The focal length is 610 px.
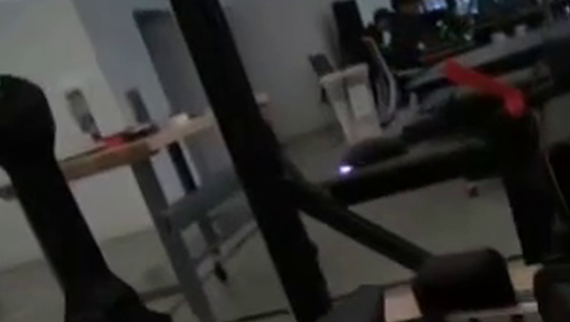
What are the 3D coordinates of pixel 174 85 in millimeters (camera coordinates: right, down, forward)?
(-937, -654, 5778)

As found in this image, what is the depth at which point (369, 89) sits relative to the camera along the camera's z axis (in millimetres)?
1228

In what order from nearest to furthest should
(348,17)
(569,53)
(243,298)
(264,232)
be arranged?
(569,53) → (264,232) → (243,298) → (348,17)

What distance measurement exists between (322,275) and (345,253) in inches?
108.13

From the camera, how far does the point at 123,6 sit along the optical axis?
5.671 meters

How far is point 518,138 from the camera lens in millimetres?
953

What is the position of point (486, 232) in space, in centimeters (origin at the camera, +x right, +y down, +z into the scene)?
(104.4, 36.9, 303.8)

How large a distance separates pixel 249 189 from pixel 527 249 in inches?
22.92

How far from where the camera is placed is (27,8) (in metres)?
5.212

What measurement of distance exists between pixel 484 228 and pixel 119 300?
105.53 inches

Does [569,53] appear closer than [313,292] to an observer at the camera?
Yes

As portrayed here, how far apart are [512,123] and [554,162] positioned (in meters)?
0.759

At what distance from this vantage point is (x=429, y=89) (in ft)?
3.654

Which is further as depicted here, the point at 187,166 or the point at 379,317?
the point at 187,166

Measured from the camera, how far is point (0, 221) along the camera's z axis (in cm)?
546.4

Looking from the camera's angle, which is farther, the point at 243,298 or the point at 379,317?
the point at 243,298

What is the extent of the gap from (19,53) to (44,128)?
4.914 m

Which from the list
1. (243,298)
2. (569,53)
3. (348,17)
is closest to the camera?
(569,53)

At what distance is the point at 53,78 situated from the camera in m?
5.288

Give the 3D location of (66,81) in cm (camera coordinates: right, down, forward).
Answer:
(-165.9, -60.4, 527.2)

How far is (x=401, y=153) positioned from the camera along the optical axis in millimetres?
1067

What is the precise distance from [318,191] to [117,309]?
0.279m

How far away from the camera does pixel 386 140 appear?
1.093 meters
